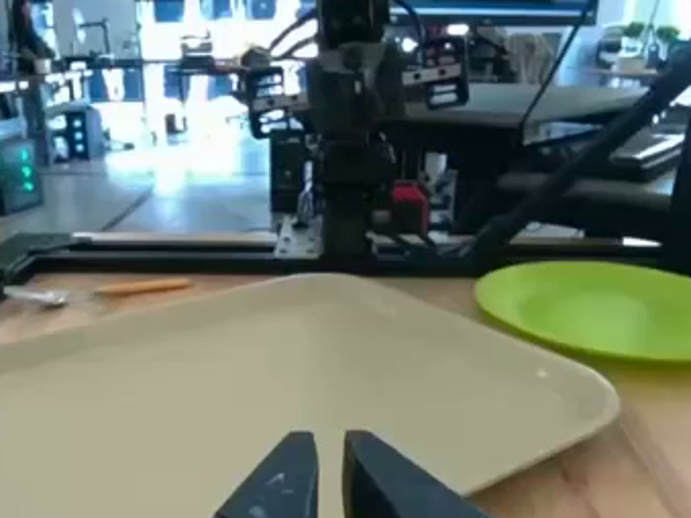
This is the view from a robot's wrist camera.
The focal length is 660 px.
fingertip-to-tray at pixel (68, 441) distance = 36.6 centimeters
